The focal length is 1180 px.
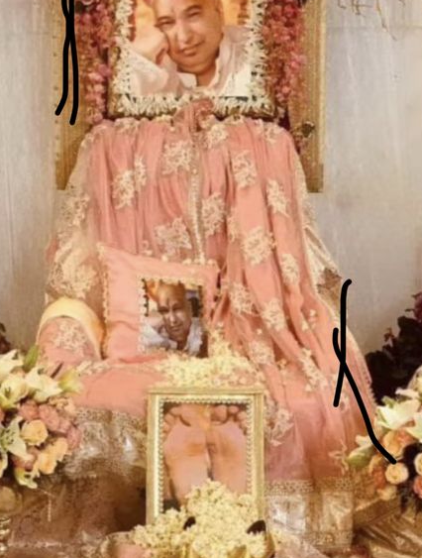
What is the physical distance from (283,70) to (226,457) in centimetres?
148

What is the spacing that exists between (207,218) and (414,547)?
1.28 m

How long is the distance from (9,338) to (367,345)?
53.0 inches

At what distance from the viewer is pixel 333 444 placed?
3515 mm

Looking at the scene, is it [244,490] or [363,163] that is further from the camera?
[363,163]

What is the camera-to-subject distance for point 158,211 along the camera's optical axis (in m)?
4.08

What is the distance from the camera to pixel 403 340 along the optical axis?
4.27 metres

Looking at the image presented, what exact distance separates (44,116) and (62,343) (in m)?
1.00

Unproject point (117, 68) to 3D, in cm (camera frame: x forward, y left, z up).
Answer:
(412, 33, 74)

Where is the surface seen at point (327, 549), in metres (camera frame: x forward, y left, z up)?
(3.56, -0.35, -0.80)

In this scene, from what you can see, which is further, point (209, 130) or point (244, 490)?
point (209, 130)

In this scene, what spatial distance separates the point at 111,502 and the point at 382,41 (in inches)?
76.8

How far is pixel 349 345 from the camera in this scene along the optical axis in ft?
12.4

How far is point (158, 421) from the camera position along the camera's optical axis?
3.34 metres

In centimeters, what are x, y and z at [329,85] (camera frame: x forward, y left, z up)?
(433, -44, 71)

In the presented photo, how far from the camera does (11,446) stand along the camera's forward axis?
121 inches

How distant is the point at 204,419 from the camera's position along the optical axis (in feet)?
11.0

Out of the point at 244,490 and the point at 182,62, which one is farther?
the point at 182,62

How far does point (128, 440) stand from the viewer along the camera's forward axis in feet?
11.5

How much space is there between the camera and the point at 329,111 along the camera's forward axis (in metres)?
4.35

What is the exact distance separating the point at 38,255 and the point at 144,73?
0.79 m
